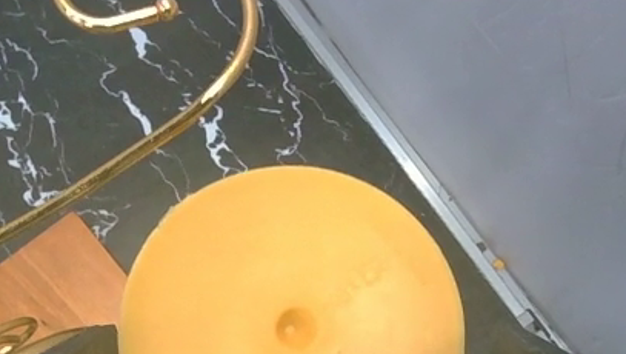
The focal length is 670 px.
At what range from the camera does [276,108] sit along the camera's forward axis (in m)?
0.54

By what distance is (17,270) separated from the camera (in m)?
0.45

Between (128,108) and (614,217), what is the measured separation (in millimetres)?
354

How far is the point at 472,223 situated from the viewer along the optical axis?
0.53m

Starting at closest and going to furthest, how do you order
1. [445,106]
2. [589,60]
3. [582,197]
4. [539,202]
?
[589,60] → [582,197] → [539,202] → [445,106]

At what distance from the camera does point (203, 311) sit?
0.14m

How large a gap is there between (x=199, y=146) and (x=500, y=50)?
0.783 feet

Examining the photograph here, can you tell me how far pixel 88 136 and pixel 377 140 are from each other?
0.22 meters

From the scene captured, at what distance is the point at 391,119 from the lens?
54.6 centimetres

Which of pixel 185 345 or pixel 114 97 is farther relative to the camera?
pixel 114 97

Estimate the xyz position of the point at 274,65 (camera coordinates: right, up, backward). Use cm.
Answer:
(-3.1, 8.8, -55.0)

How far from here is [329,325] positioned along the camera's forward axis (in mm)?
145

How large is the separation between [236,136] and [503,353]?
40.9 cm

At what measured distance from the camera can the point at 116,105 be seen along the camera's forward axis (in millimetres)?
523

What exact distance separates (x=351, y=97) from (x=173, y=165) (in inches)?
6.00

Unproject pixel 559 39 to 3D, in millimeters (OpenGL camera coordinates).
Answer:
(123, 68, -341)

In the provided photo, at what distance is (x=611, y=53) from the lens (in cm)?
31.4

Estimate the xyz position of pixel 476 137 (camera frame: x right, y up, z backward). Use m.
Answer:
(0.115, 0.027, -0.477)

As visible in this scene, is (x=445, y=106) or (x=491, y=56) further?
(x=445, y=106)

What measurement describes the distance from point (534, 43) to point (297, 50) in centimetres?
23.6

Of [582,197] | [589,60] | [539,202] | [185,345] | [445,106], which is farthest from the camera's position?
[445,106]

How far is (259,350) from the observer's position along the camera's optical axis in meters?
0.14

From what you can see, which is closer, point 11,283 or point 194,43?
point 11,283
